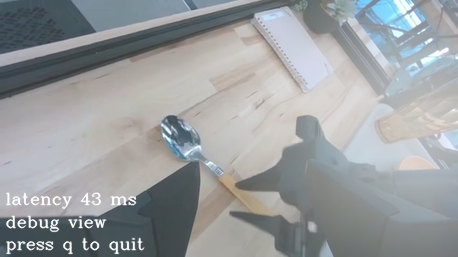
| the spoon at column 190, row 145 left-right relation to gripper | Left. |
